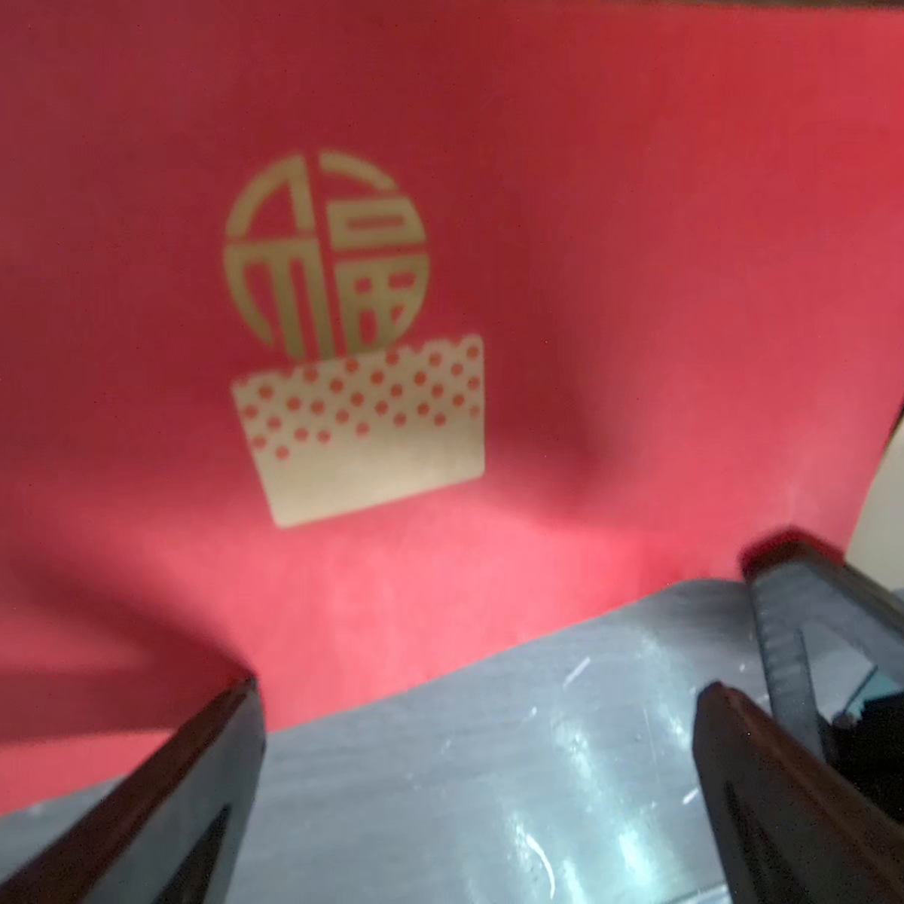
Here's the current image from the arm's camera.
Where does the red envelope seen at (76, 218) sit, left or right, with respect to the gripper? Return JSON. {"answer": "left"}
